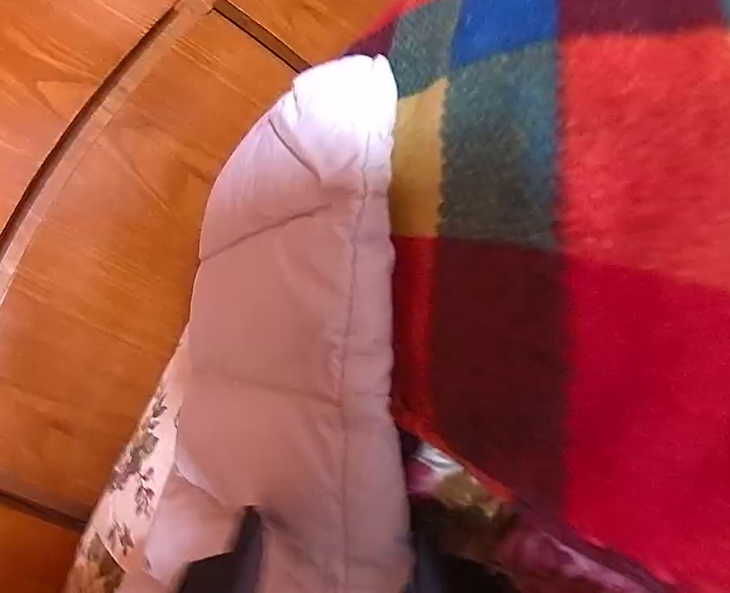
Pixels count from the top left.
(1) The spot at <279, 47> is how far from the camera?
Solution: 17.1 in.
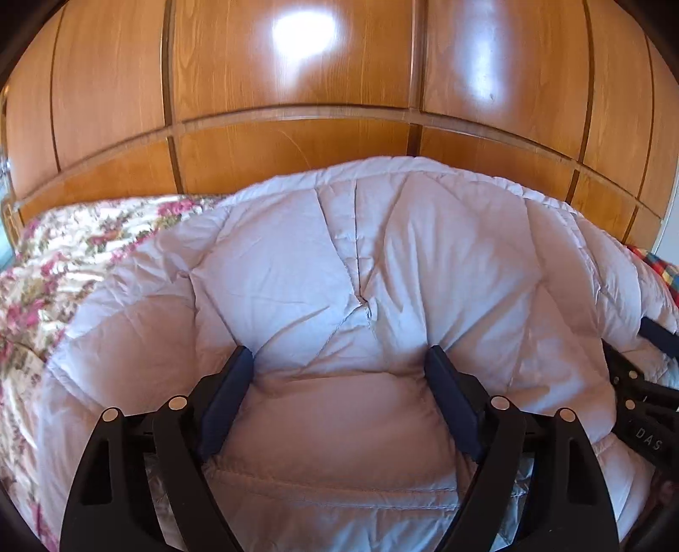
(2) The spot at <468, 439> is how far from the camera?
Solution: 2.5 in.
